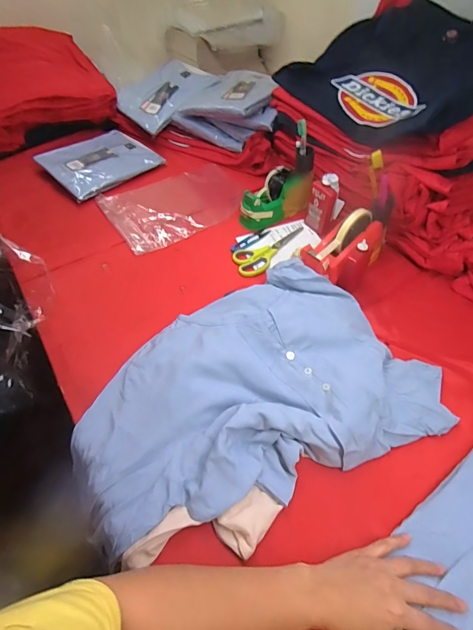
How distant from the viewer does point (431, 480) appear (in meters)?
0.501

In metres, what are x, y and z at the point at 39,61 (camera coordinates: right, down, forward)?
(-0.581, -0.750, 1.094)

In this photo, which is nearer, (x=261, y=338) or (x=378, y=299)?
(x=261, y=338)

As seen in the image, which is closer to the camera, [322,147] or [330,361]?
[330,361]

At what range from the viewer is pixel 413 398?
529 millimetres

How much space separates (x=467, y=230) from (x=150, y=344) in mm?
576

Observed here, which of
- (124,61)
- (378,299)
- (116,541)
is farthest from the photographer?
(124,61)

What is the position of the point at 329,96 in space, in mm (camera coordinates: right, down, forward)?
(213, -503, 851)

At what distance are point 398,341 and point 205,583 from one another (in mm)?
458

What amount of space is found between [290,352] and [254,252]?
27.2cm

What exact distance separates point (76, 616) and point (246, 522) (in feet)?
0.728

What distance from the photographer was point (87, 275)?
2.318 feet

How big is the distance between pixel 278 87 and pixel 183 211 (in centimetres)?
38.6

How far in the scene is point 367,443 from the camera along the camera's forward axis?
49.1cm

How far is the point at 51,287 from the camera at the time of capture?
2.190 ft

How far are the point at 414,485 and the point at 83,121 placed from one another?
1.147m

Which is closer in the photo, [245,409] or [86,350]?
[245,409]

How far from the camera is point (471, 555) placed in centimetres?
41.4

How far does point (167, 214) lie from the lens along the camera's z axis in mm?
824

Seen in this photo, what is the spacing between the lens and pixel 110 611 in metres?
0.286

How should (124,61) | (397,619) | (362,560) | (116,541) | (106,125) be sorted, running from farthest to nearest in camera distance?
1. (124,61)
2. (106,125)
3. (116,541)
4. (362,560)
5. (397,619)

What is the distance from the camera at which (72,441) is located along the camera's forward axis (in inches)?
20.54

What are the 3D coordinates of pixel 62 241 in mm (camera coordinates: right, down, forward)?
(-371, -156, 789)
